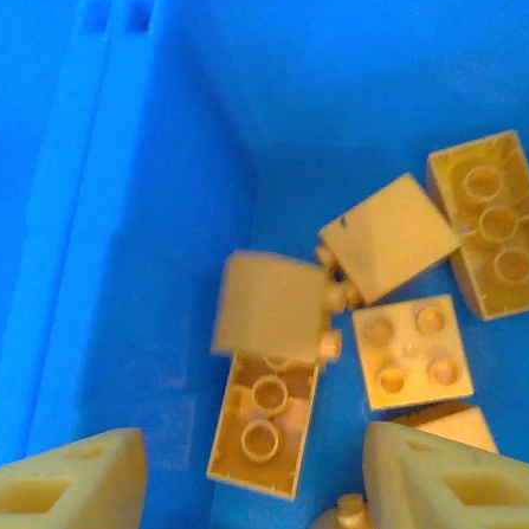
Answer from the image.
[request] What depth direction, closer to the camera or farther from it, takes the orange lego @ [510, 265] to the blue bin @ [44, 281]?
a. closer
b. farther
[reply] a.
[request] I need the orange lego @ [510, 265] at the blue bin @ [44, 281]. Do I move it left or right in the picture?
a. right
b. left
[reply] b.
[request] For the gripper to avoid the blue bin @ [44, 281], is the correct image-space direction down or up?
a. up
b. down
[reply] b.
